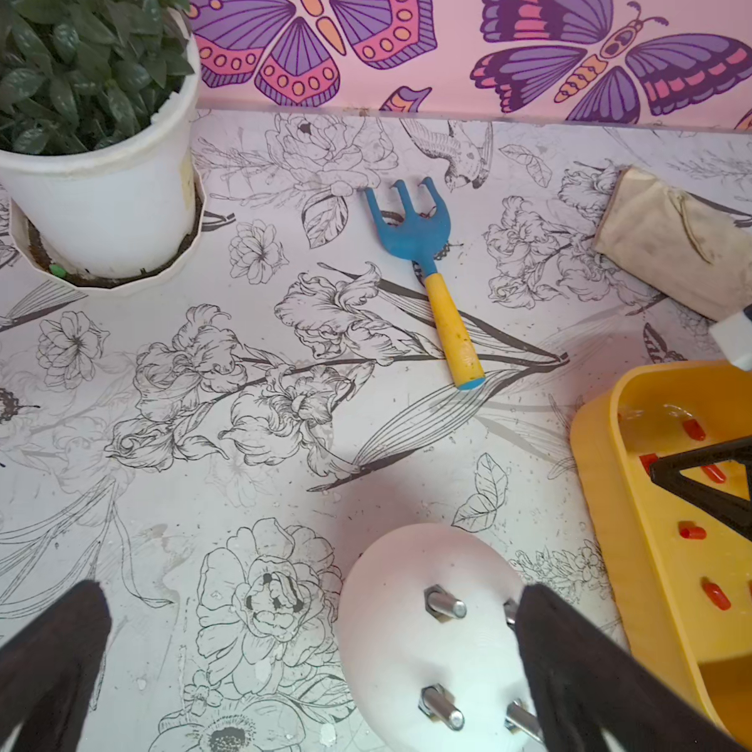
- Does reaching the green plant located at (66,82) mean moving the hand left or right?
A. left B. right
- A. left
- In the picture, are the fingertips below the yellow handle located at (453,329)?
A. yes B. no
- A. yes
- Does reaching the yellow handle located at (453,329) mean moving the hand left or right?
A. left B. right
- B. right
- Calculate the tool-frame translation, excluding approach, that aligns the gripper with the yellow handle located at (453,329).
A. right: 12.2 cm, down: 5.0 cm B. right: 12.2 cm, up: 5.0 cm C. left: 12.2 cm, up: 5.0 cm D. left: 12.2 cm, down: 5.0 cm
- A. right: 12.2 cm, down: 5.0 cm
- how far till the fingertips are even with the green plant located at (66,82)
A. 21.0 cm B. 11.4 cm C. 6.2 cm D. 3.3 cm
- A. 21.0 cm
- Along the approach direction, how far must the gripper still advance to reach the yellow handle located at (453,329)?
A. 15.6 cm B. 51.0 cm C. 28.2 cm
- C. 28.2 cm
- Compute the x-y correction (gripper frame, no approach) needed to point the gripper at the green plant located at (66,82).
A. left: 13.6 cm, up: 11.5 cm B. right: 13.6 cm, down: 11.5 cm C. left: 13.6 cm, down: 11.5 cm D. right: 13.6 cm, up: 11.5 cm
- A. left: 13.6 cm, up: 11.5 cm
